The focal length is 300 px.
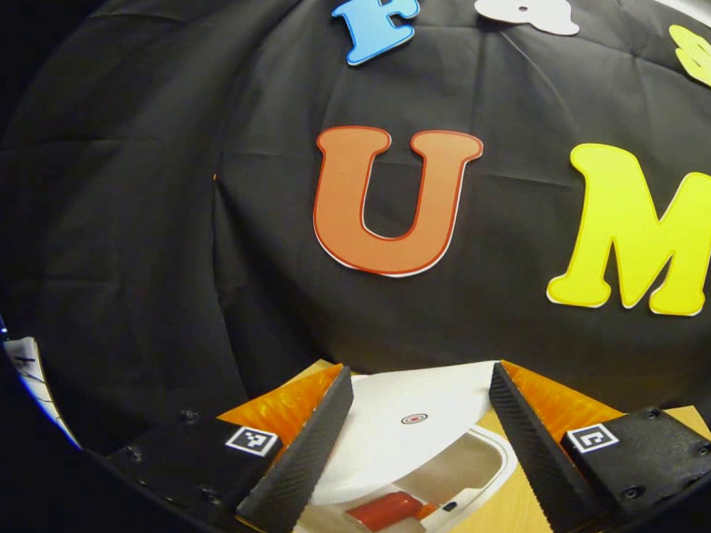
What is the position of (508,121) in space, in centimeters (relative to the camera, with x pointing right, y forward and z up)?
(23.2, 36.3, 26.6)

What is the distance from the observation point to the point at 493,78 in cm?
35.5

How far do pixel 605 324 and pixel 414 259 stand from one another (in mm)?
363

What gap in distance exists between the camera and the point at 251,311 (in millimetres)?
633

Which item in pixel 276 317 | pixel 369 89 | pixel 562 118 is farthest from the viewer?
pixel 276 317

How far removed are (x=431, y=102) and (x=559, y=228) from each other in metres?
0.32

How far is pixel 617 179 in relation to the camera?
29.4 cm

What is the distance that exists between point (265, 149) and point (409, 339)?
0.50m

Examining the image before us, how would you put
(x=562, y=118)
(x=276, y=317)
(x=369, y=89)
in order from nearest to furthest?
(x=562, y=118) → (x=369, y=89) → (x=276, y=317)

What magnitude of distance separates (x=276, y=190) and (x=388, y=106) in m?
0.27

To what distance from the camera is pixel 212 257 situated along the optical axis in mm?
624

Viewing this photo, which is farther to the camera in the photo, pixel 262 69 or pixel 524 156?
pixel 262 69

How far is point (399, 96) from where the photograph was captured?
426 mm

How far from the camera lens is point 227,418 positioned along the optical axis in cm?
9.4

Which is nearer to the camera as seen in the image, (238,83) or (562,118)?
(562,118)

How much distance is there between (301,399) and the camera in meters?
0.12

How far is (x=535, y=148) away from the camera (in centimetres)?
35.3

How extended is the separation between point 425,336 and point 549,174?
371mm

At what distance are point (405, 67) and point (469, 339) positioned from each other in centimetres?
57.1

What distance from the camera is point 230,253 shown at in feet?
2.00

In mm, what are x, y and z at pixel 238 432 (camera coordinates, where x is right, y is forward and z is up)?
(-44, 78, -62)

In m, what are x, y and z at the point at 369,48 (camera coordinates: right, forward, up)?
(-0.008, 0.424, 0.482)
